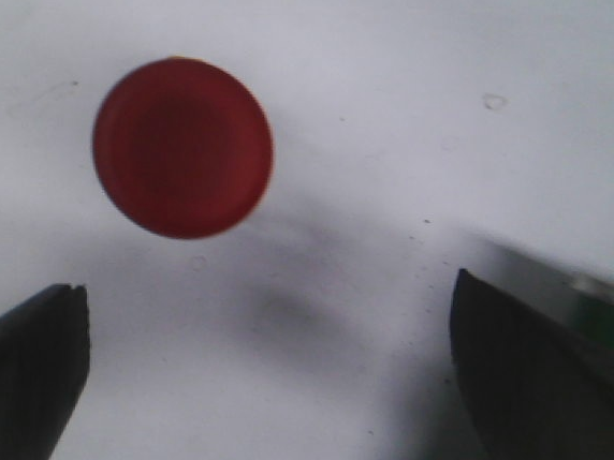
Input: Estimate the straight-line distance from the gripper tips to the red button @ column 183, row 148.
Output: About 1.9 inches
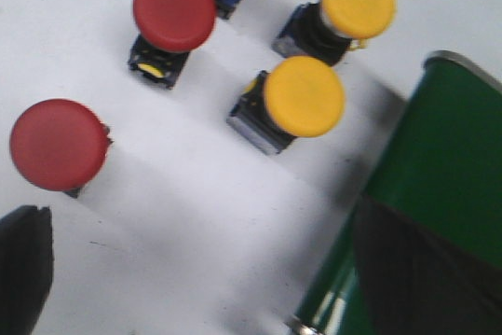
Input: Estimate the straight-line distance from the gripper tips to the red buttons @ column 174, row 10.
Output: About 5.0 inches
